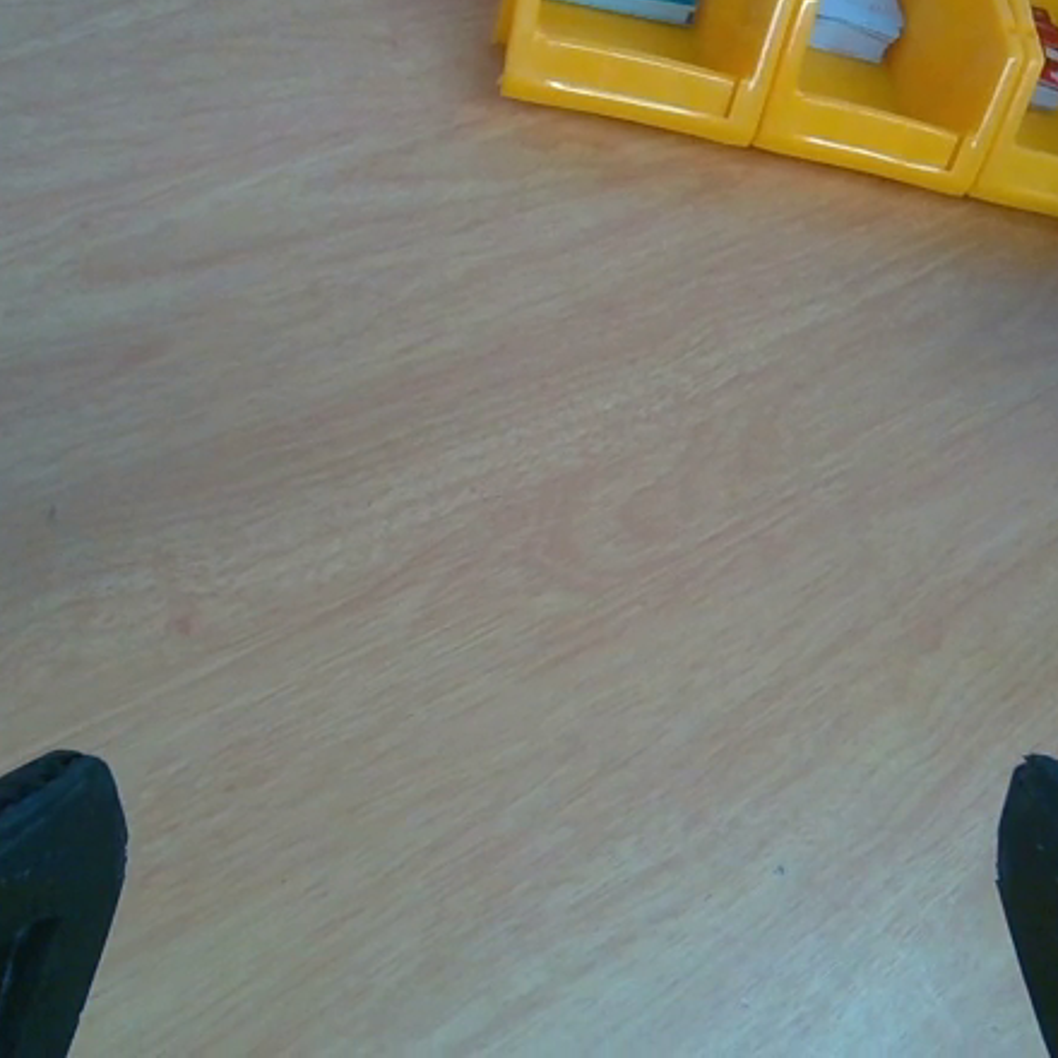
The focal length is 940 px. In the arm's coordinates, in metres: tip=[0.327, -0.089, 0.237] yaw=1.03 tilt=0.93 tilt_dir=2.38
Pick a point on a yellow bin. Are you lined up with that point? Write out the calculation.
Yellow bin: at (700, 78)
Spot straight below the gripper: (347, 879)
Offset right in the picture: about 0.114 m
Offset up in the picture: about 0.331 m
Picture right, in the arm's axes = (cos(yaw), sin(yaw)) = (cos(1.03), sin(1.03)) = (0.515, 0.857)
Picture up, in the arm's axes = (-sin(yaw), cos(yaw)) = (-0.857, 0.515)
Move = offset right * picture right + offset up * picture up = 0.114 * (0.515, 0.857) + 0.331 * (-0.857, 0.515) = (-0.225, 0.268) m
New position = tip + move = (0.327, -0.089) + (-0.225, 0.268) = (0.102, 0.179) m
Length of the move = sqrt((-0.225)^2 + 0.268^2) = 0.350 m
Lined up (within 0.02 m)? 0.350 >= 0.02, so no
